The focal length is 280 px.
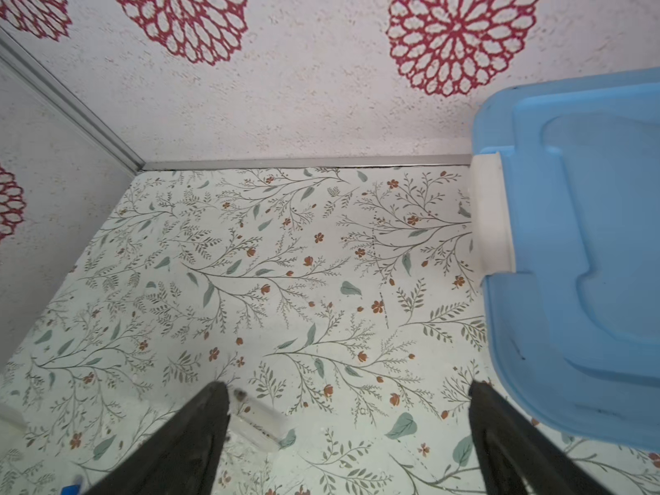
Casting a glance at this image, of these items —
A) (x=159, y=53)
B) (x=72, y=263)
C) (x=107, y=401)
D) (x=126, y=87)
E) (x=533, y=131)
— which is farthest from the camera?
(x=72, y=263)

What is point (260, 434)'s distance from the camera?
333 millimetres

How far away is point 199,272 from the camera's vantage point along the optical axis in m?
0.48

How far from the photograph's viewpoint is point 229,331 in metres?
0.41

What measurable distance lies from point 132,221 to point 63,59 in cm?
28.6

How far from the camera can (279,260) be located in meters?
0.44

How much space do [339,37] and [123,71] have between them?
1.334 feet

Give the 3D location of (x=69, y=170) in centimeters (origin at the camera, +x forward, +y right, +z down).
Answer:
(62.8, -55.3, -15.5)

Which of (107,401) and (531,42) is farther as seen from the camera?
(107,401)

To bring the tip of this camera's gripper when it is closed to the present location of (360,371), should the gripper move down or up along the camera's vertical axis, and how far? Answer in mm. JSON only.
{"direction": "down", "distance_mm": 90}

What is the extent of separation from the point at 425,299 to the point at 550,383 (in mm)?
217

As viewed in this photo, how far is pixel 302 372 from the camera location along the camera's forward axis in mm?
351

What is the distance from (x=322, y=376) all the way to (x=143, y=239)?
44.5 cm

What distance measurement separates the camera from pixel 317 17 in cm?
35.5

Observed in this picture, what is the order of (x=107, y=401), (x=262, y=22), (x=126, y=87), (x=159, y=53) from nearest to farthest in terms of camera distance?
(x=262, y=22) < (x=107, y=401) < (x=159, y=53) < (x=126, y=87)

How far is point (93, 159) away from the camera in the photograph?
26.22 inches

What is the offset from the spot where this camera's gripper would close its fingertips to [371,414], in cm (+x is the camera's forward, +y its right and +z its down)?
(21.2, 4.2, 12.4)

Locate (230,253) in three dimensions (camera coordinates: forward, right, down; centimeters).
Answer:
(47.8, -16.4, 0.9)

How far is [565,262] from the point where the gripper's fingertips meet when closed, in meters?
0.15

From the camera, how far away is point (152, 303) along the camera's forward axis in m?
0.48

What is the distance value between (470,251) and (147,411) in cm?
47.3

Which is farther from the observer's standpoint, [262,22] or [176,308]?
[176,308]

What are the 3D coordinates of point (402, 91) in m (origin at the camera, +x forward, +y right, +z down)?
(0.407, 0.111, -0.221)

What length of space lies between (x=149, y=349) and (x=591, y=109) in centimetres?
57.7

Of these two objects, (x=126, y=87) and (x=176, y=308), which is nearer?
(x=176, y=308)

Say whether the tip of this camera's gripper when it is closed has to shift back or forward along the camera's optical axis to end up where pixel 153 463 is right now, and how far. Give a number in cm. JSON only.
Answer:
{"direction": "back", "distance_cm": 3.0}

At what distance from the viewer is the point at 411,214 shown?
409 mm
